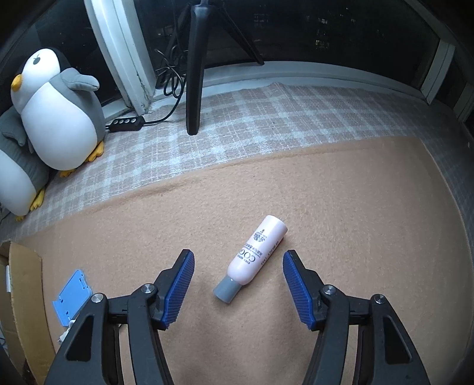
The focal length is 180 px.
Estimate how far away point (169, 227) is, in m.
0.15
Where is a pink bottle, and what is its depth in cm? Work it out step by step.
Pixel: (257, 250)
Edge pixels: (239, 251), (261, 268)
Span in the image = sqrt((261 - 239)^2 + (268 - 251)^2) = 28 px
Actual span ≈ 2.0 cm
Depth = focal length * actual span / span in the image = 180 * 2.0 / 28 = 12.9 cm
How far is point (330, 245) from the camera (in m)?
0.14
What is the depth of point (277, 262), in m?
0.14
